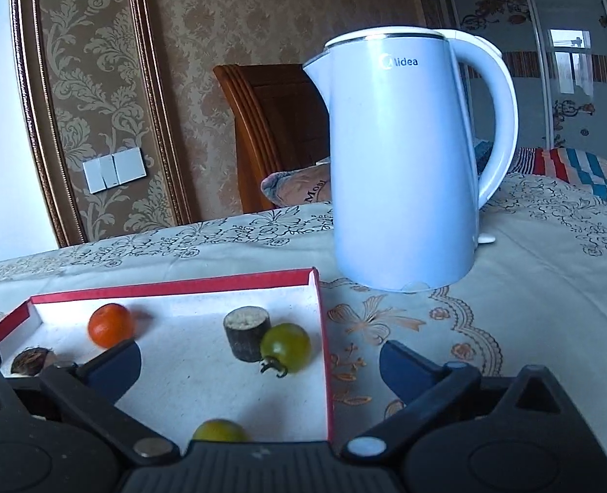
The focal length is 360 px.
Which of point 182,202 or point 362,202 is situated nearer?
point 362,202

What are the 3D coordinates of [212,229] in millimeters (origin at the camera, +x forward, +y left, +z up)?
(558, 143, 26)

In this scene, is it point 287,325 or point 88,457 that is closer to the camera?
point 88,457

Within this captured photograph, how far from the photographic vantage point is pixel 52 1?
2.119ft

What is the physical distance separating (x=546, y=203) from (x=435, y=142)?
33.2 centimetres

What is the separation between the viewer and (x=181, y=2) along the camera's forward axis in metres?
0.988

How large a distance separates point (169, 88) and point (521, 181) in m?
1.006

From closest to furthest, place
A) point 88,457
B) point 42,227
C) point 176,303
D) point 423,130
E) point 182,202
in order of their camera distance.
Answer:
point 88,457 → point 423,130 → point 176,303 → point 42,227 → point 182,202

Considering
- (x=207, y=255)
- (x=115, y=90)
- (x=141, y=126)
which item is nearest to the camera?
(x=207, y=255)

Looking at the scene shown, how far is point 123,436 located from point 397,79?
0.302m

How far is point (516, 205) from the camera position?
0.487 meters

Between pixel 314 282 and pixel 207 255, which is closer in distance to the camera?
pixel 314 282

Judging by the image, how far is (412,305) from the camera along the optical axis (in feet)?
0.984

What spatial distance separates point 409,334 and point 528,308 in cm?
11.2

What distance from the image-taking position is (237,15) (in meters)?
1.162

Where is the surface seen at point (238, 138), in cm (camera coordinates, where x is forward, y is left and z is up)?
(117.8, 21.2, 36.7)

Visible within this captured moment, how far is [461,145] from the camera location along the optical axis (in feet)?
0.986

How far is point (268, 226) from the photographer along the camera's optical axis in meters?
0.540

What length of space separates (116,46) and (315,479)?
1125 millimetres

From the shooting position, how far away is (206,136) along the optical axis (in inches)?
45.67

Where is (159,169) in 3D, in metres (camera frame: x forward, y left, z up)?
(1.009, 0.424, 0.232)

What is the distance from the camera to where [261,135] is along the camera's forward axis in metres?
1.171

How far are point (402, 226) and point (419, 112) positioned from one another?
0.100m
